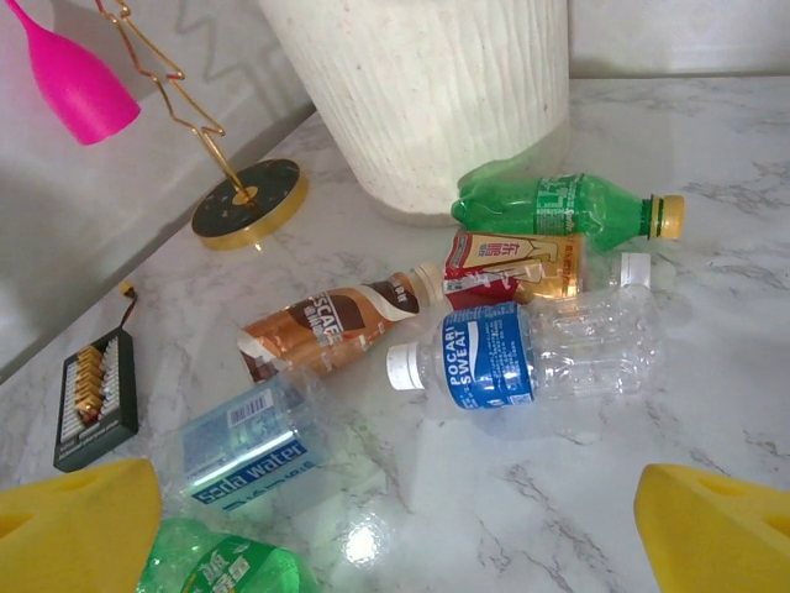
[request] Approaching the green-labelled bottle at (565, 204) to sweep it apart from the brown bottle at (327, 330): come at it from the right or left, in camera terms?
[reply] Left.
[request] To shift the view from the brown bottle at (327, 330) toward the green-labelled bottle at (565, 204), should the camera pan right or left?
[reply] Right.
